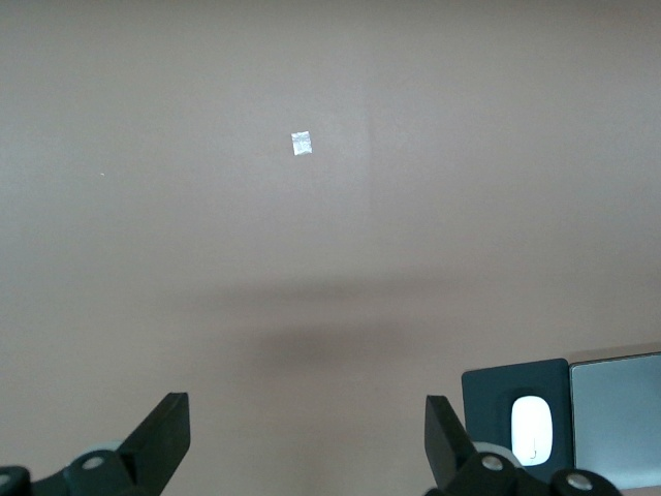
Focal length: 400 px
**Question:** What depth does the camera see pixel <496, 324> at? I need it in inches.
**Answer:** 23.2

**Question:** Give the depth of pixel <447, 141> relative to the camera. I need it in inches.
**Answer:** 21.7

**Question:** What's the depth of pixel <468, 175> in this frame? I need it in inches.
**Answer:** 22.0

**Question:** Estimate the true distance between pixel <563, 126> and pixel <388, 37>. I need it in inches.
**Answer:** 10.6

**Question:** Given 50 inches, is pixel <563, 126> nearer the camera than that? (Y/N)
**Answer:** Y

**Question:** Find the depth of pixel <360, 160>. I need it in inches.
**Answer:** 21.8

**Question:** Looking at this photo, what's the depth of pixel <422, 218>? I need it in inches.
**Answer:** 22.3

**Question:** From the camera, how far is pixel <388, 37>? I need it in inches.
**Answer:** 20.9

